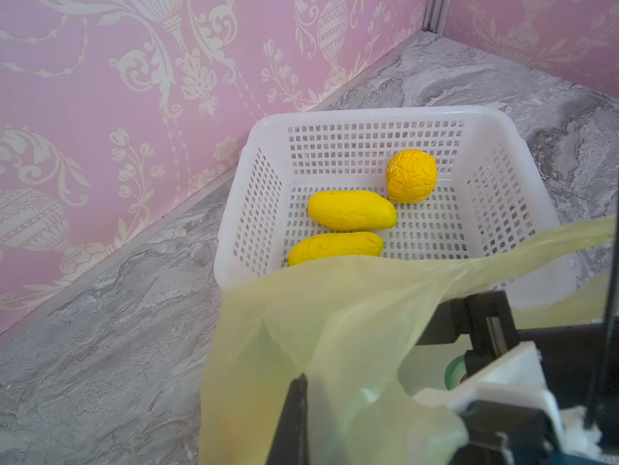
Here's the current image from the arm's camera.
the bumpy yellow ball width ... 6.9cm
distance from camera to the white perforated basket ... 41.9cm
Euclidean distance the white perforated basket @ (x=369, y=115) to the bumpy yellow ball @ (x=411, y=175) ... 10.0cm
